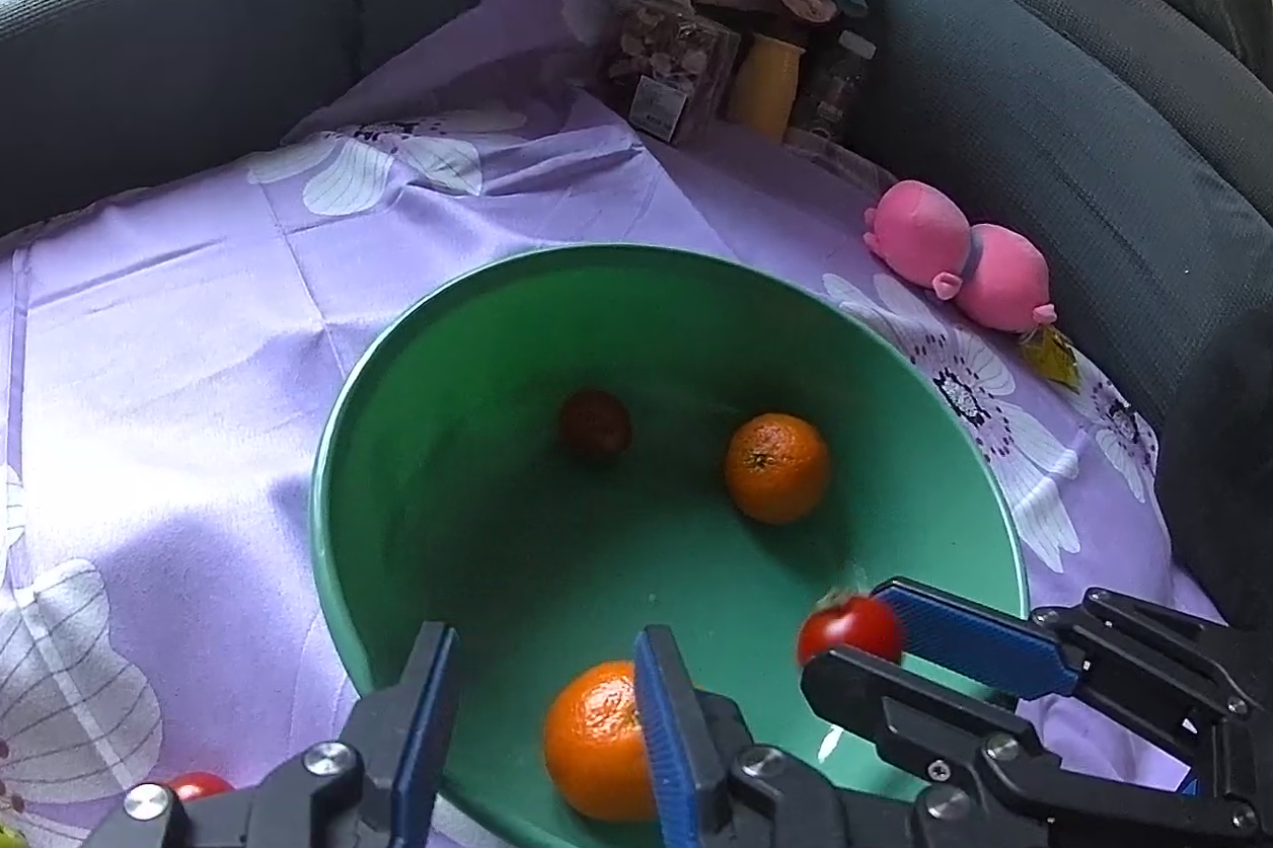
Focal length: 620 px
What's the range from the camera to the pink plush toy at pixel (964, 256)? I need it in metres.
0.393 m.
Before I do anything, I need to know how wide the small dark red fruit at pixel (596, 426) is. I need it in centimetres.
2.8 cm.
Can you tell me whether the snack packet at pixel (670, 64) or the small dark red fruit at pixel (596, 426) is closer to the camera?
The small dark red fruit.
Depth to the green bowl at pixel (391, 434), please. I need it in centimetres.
17.6 cm.
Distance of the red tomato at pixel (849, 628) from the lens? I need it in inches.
4.9 in.
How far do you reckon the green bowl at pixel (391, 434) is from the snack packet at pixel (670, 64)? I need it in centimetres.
43.8 cm.
